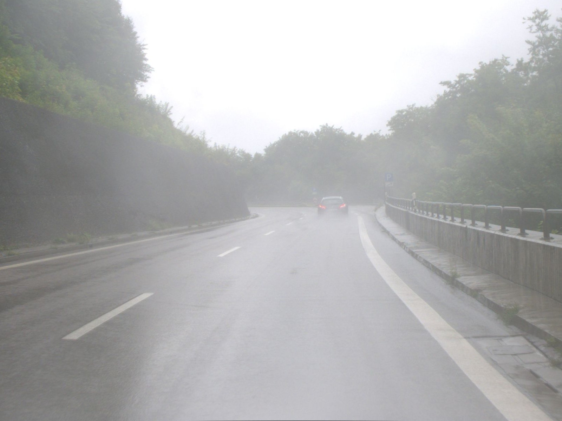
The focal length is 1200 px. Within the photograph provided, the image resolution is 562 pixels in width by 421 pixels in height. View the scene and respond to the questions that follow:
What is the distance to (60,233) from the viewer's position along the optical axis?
3594 cm

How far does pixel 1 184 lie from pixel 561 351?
23215 mm

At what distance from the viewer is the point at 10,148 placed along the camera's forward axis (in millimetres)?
33900

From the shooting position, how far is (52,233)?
3528 cm

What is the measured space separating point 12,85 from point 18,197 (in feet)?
23.2

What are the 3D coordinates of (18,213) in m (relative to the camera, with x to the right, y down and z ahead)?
(-7.11, 0.08, 32.64)

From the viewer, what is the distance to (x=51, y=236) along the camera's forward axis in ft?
114

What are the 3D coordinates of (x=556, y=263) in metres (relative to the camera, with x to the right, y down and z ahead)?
(3.53, 0.67, 15.37)

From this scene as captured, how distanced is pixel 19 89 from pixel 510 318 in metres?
27.7

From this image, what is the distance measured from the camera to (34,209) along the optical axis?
34442 millimetres

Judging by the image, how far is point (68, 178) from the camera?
39.7 m

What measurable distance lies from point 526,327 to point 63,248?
71.8 ft

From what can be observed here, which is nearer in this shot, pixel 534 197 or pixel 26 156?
pixel 26 156

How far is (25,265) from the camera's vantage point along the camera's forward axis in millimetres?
26546

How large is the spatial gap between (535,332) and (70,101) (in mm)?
52190

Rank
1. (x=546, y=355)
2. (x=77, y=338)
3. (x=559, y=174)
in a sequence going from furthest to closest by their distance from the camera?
(x=559, y=174)
(x=77, y=338)
(x=546, y=355)

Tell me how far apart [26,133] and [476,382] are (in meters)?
28.7

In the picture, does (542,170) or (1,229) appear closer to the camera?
(1,229)

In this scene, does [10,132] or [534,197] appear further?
[534,197]

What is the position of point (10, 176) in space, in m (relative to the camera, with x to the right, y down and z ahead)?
(-7.45, -0.92, 33.12)

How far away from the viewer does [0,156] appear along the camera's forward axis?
3302cm

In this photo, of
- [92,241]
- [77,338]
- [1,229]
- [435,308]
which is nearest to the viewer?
[77,338]

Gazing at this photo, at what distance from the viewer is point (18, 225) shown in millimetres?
32002
